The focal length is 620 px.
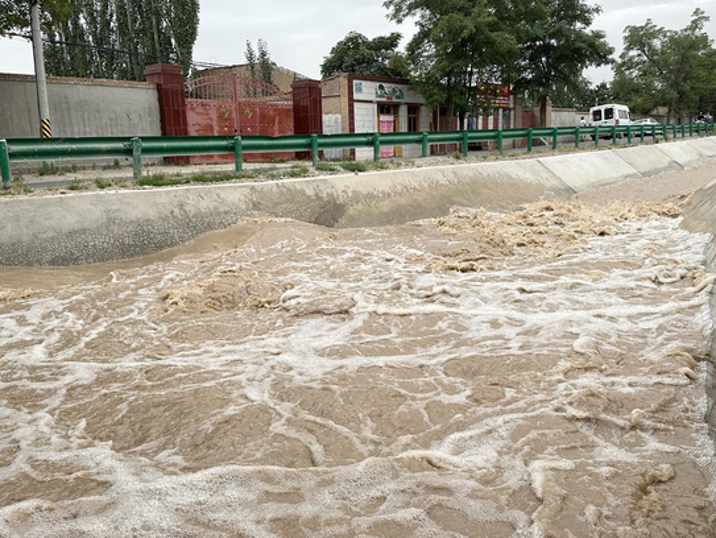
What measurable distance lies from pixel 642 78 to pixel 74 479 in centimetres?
6109

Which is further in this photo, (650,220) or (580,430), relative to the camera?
(650,220)

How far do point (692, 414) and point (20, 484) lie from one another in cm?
369

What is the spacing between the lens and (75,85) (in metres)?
18.8

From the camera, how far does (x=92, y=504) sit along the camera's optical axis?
293cm

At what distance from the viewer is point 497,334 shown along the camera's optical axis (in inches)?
206

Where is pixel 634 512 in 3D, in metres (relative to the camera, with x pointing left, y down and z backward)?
(-1.22, 1.08, -2.79)

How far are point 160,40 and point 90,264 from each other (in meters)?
32.8

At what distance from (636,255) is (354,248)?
3672 millimetres

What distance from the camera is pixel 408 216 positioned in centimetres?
1091

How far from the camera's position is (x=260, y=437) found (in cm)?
357

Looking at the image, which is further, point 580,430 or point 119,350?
point 119,350

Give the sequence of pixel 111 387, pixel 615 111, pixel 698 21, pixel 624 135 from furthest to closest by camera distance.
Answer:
pixel 698 21
pixel 615 111
pixel 624 135
pixel 111 387

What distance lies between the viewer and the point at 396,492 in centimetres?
302

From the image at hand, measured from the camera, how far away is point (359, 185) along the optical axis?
10.7 m

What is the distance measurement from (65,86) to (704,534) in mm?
19984

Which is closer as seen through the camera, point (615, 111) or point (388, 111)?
point (388, 111)

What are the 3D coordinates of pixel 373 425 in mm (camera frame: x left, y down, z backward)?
(-92, 930, -3712)

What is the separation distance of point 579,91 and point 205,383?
114 feet

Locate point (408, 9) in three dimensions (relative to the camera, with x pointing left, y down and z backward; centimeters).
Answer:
(-228, -1187, -2884)

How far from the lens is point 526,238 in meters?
9.28

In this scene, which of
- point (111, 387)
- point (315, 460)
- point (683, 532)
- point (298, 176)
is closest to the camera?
point (683, 532)

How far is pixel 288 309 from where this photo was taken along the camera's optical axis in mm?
6124
